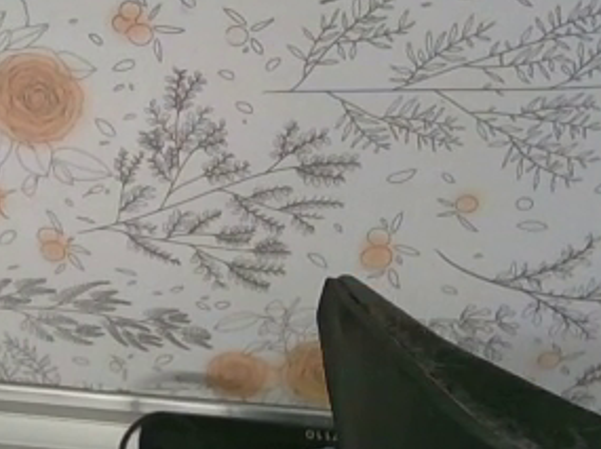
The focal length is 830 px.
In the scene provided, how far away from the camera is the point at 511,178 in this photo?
0.346 meters

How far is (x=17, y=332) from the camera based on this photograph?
14.88 inches

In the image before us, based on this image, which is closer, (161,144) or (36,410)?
(161,144)

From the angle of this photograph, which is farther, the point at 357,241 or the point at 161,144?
the point at 357,241

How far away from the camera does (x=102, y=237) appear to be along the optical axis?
1.160ft

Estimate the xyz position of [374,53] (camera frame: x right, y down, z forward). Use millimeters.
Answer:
(27, -64, 318)

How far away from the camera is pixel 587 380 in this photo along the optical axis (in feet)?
1.305

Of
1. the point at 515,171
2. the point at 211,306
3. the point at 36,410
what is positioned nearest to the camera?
the point at 515,171

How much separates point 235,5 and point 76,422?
0.737 ft

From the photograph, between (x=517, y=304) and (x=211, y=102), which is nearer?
(x=211, y=102)

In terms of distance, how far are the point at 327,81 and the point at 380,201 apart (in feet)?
0.187

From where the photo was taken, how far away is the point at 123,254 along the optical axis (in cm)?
35.8

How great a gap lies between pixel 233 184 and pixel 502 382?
25.1 cm

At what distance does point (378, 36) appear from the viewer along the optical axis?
0.314 m

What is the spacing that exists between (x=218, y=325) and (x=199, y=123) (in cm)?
10.0

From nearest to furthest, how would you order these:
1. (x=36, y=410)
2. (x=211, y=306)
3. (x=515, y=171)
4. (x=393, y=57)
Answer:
(x=393, y=57), (x=515, y=171), (x=211, y=306), (x=36, y=410)

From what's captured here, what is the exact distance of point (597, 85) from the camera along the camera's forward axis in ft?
1.076

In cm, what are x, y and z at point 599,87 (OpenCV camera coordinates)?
(11.0, -5.2, 32.8)

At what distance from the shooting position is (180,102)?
1.063ft

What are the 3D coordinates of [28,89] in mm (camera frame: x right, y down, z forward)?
(-109, -54, 318)

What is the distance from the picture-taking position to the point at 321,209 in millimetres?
350

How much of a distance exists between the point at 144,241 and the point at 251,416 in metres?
0.108

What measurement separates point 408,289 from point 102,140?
0.146m
